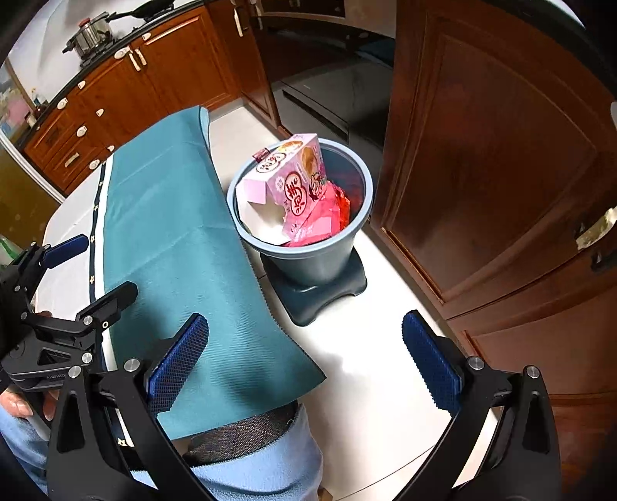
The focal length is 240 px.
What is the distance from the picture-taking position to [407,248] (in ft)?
1.846

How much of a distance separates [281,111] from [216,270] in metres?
0.787

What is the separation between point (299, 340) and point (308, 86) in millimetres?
706

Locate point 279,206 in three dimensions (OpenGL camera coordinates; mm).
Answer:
(-36, 59, -331)

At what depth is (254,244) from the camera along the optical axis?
0.319 metres

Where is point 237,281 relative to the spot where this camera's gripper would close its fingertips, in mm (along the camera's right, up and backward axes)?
(-78, 0, -132)

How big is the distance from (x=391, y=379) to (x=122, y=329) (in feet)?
2.134

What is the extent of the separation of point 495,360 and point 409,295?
33.9cm

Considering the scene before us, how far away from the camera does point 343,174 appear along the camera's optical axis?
409mm

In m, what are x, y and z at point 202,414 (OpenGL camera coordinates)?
(-0.108, -0.174, -0.188)

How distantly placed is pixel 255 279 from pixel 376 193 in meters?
0.386

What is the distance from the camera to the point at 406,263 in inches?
23.26

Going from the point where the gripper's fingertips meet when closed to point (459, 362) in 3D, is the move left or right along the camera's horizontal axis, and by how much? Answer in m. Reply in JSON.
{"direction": "right", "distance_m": 0.052}

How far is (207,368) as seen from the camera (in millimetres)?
205

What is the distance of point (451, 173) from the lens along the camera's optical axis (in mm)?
296

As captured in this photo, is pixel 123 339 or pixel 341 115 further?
pixel 341 115

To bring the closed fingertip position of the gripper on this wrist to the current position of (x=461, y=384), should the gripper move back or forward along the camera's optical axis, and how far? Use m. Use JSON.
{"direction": "back", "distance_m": 0.075}

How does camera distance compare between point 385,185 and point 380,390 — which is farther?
point 380,390

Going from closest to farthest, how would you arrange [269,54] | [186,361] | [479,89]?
[186,361] → [479,89] → [269,54]

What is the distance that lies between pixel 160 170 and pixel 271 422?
42.6 cm

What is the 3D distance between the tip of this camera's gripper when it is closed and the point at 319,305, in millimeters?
465

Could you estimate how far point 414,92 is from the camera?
0.258m

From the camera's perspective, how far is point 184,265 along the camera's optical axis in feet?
0.843

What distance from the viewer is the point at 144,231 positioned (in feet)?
0.958

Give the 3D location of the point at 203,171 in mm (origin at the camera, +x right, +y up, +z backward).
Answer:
(-166, 125, -347)

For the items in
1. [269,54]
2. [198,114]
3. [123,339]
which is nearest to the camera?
[123,339]

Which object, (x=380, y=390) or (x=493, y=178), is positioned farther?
(x=380, y=390)
